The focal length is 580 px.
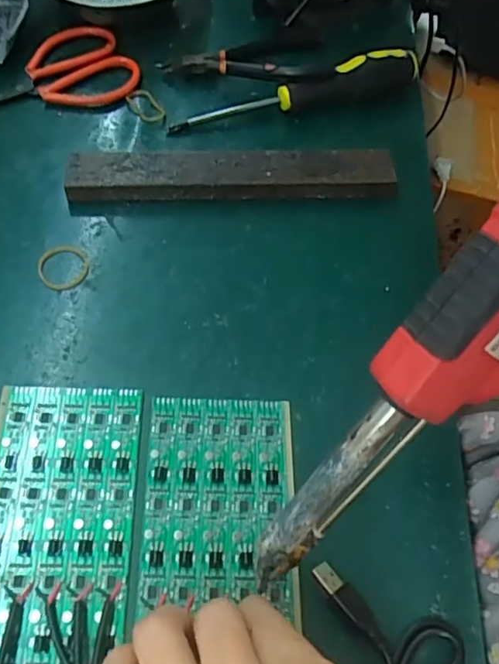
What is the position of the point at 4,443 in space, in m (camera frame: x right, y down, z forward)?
(-0.120, 0.054, 0.278)

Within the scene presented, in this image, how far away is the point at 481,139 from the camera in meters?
0.92

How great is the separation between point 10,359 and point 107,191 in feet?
0.40

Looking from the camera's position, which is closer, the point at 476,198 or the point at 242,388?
the point at 242,388

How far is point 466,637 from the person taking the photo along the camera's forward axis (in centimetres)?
25.9

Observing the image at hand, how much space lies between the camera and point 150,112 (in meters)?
0.41

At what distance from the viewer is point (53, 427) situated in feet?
0.94

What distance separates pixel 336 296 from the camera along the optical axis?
0.34 m

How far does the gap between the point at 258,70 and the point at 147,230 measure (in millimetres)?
149

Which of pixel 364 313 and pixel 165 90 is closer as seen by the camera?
pixel 364 313

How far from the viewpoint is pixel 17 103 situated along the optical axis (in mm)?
395

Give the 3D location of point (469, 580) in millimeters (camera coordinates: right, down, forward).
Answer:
(99, 112, 270)

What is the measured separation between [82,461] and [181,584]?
2.90 inches

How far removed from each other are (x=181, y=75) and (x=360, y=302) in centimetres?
22.3

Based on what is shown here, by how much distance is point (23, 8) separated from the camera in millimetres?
414

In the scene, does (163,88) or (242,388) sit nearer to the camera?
(242,388)

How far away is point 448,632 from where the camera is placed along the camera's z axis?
10.08 inches

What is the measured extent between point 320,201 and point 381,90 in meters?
0.11

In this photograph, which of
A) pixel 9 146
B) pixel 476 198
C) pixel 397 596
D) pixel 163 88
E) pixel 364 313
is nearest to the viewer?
pixel 397 596

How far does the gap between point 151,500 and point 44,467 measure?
0.05m

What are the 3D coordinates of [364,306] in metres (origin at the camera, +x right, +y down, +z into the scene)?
(0.067, -0.015, 0.341)

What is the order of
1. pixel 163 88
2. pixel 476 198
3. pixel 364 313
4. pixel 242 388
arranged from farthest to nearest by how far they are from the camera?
pixel 476 198, pixel 163 88, pixel 364 313, pixel 242 388

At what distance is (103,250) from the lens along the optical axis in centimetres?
34.4
